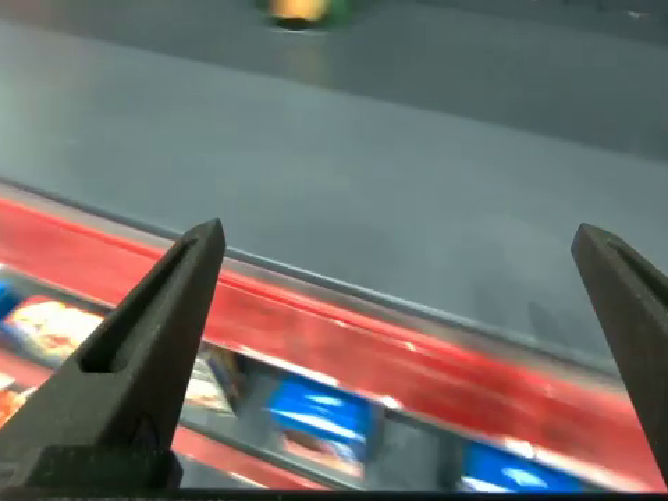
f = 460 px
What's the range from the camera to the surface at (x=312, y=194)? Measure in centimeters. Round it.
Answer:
25
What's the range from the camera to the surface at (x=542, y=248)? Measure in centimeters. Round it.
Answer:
23
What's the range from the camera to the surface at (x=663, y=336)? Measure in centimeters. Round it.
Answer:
8
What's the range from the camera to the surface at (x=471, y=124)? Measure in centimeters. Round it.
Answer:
28
